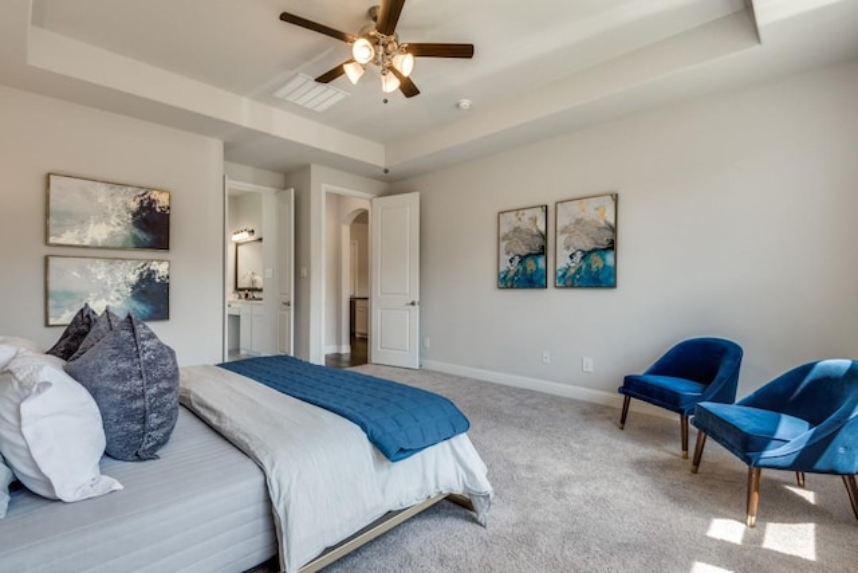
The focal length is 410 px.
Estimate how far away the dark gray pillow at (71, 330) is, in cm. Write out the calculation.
Opposite edges: (92, 308), (55, 357)
Physical size ~ 28.7 cm
Apparent size = sqrt((92 - 55)**2 + (357 - 308)**2) = 61 px
Depth = focal length * physical size / apparent size = 410 * 28.7 / 61 = 192.9 cm
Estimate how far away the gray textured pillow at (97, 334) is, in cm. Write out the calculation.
Opposite edges: (114, 312), (68, 362)
Physical size ~ 28.1 cm
Apparent size = sqrt((114 - 68)**2 + (362 - 312)**2) = 68 px
Depth = focal length * physical size / apparent size = 410 * 28.1 / 68 = 169.4 cm
